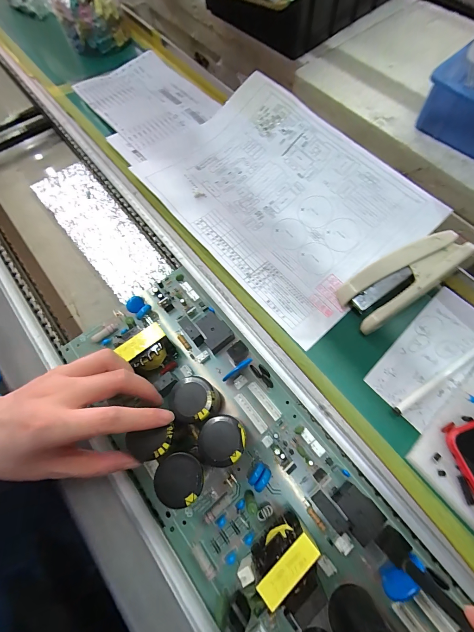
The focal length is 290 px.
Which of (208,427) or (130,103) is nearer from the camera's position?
(208,427)

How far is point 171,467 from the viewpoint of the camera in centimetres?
20.9

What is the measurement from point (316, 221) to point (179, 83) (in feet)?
1.105

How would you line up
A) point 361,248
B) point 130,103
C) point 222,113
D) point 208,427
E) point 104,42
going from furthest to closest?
point 104,42, point 130,103, point 222,113, point 361,248, point 208,427

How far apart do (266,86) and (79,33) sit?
1.238 feet

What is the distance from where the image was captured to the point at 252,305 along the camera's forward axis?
285 mm

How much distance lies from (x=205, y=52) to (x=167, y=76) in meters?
0.252

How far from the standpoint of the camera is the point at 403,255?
25.5 centimetres

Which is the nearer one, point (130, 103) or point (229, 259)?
point (229, 259)

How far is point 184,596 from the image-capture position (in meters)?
0.222

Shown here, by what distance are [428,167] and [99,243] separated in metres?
0.470

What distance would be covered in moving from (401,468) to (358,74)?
0.463 meters

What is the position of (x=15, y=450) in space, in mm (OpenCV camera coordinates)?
(-138, 84, 195)

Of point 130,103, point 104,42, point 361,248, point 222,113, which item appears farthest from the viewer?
point 104,42

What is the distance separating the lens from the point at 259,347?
281 millimetres

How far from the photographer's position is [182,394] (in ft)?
0.728

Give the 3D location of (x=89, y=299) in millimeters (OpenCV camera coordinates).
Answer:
(-216, -26, 438)

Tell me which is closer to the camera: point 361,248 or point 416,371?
point 416,371

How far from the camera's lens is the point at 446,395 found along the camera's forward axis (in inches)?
9.83

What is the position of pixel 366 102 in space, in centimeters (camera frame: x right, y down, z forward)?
(16.5, -27.1, 33.9)

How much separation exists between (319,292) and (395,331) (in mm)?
83

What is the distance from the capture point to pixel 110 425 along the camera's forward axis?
0.189 m

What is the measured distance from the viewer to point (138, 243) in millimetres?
462
